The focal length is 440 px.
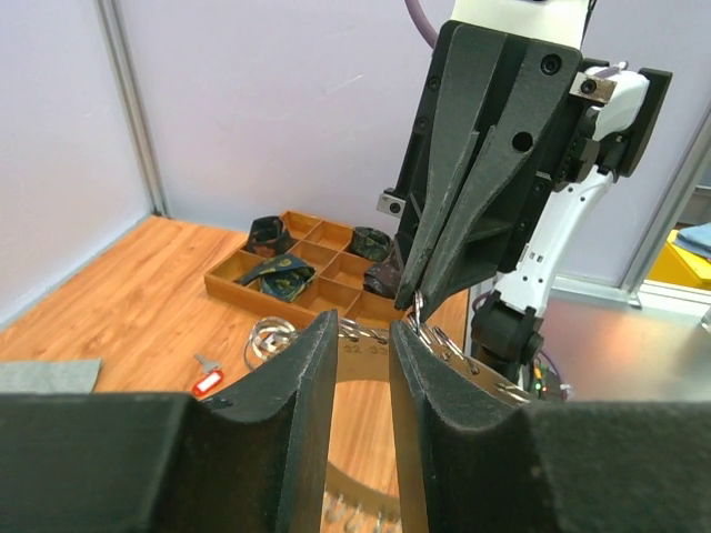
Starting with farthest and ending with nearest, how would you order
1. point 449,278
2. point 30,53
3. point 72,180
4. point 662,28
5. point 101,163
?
1. point 101,163
2. point 72,180
3. point 30,53
4. point 662,28
5. point 449,278

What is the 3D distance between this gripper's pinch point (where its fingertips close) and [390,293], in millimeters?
552

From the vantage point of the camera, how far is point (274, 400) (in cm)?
7.5

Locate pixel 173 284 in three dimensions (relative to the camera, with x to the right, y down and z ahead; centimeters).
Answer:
(-34.1, 2.6, 78.3)

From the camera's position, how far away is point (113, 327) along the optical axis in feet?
2.267

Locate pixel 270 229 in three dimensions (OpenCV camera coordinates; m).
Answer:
(-0.170, -0.077, 0.806)

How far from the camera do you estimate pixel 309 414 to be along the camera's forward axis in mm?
82

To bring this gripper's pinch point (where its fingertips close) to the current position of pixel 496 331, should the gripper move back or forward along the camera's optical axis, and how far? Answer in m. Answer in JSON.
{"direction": "forward", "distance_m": 0.398}

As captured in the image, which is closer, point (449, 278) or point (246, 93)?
point (449, 278)

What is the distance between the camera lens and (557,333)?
0.735m

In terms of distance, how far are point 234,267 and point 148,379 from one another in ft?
0.829

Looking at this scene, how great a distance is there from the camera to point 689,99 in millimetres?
644

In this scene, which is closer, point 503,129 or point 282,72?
point 503,129

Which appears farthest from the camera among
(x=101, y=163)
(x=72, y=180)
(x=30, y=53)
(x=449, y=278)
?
(x=101, y=163)

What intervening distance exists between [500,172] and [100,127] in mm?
887

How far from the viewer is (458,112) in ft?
0.574

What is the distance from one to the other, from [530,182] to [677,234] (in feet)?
4.248

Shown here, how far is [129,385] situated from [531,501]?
26.43 inches

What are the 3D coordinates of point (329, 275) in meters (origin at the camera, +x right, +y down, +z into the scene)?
(-0.060, 0.010, 0.787)

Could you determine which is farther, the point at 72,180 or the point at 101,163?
the point at 101,163

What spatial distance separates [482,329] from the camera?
56.0cm

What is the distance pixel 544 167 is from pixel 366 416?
46.7 centimetres

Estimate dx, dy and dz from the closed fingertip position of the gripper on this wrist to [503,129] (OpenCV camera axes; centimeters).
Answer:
(5.6, -7.4, 2.0)

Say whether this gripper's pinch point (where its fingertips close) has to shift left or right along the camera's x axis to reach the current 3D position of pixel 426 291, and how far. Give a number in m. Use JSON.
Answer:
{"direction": "right", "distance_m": 0.023}

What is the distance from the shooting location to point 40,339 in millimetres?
661

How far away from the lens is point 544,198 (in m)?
0.198

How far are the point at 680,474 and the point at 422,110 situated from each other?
18.8 centimetres
